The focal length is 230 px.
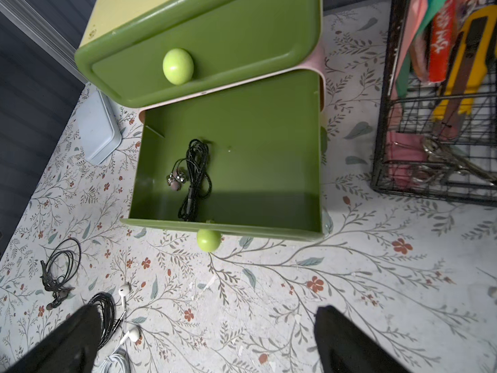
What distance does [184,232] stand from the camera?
0.34 meters

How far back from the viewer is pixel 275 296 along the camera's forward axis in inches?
10.81

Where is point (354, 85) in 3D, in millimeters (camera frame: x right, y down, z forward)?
(141, -128, 340)

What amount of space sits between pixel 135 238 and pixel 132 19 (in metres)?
0.31

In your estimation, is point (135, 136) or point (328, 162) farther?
point (135, 136)

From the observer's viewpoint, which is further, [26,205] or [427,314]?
[26,205]

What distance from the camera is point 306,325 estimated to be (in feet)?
0.84

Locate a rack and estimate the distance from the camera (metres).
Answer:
(456,197), 0.257 metres

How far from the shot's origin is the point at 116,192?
1.379 feet

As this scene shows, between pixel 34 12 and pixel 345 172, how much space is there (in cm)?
80.3

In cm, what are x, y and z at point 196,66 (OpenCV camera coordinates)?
(-4.1, -8.8, 17.4)

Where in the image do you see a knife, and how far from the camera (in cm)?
(470, 52), 28.5 cm

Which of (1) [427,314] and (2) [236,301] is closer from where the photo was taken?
(1) [427,314]

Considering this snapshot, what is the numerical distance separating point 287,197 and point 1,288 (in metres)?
0.67

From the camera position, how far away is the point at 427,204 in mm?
267

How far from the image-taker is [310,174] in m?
0.22

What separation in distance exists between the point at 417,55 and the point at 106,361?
52.3 centimetres

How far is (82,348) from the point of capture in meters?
0.07

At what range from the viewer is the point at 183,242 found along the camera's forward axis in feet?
1.10
